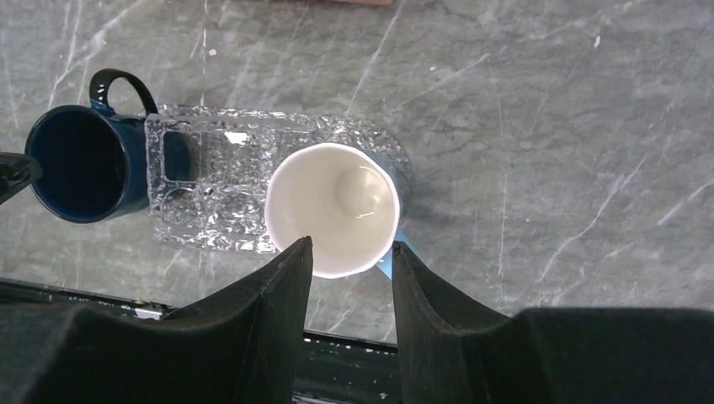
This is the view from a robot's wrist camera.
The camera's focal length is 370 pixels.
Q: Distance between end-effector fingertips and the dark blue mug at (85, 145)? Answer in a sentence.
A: The Euclidean distance from the gripper fingertips to the dark blue mug at (85, 145) is 29.7 centimetres.
